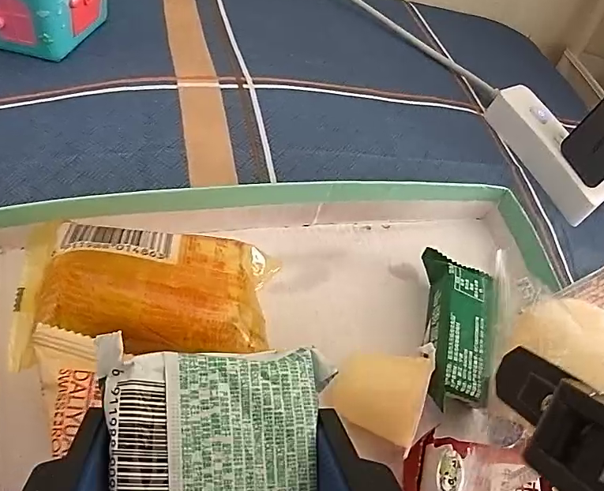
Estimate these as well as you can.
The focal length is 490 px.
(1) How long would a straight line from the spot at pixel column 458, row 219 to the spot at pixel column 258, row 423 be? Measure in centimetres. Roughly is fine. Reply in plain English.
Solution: About 22 cm apart.
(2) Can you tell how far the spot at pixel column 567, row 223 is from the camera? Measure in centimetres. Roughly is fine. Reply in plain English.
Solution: 33 cm from the camera.
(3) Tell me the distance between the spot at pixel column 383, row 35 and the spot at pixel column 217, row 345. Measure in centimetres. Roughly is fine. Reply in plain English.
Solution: I'd say 33 cm.
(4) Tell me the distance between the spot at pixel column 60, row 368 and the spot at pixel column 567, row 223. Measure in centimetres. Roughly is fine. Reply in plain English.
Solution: approx 34 cm
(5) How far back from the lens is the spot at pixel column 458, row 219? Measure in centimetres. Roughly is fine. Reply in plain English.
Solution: Somewhere near 29 cm.
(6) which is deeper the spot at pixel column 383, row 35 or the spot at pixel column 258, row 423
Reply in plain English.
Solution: The spot at pixel column 383, row 35, by depth.
